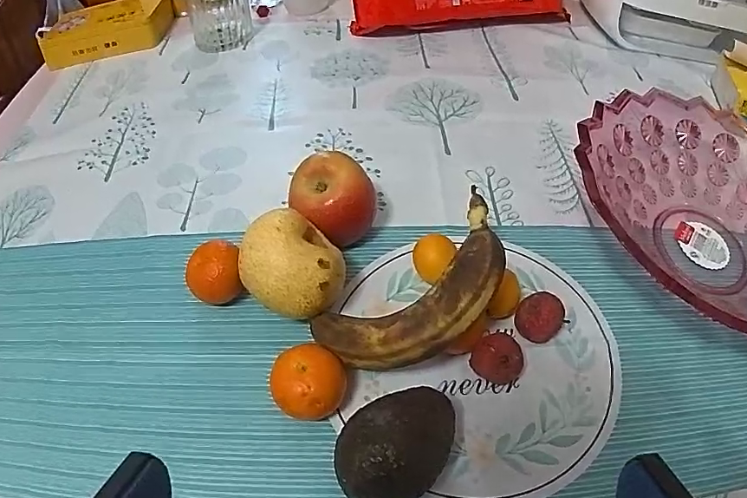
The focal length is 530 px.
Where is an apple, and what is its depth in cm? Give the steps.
Position in the image: (330, 186)
Edges: (300, 163), (371, 224)
Apparent size = sqrt((371 - 300)**2 + (224 - 163)**2) = 94 px
Physical size ~ 6.8 cm
Distance from the camera = focal length * physical size / apparent size = 530 * 6.8 / 94 = 38.3 cm
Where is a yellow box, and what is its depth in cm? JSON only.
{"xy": [123, 26], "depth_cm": 57.0}
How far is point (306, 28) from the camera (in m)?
0.610
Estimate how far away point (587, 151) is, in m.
0.365
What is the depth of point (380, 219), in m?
0.416
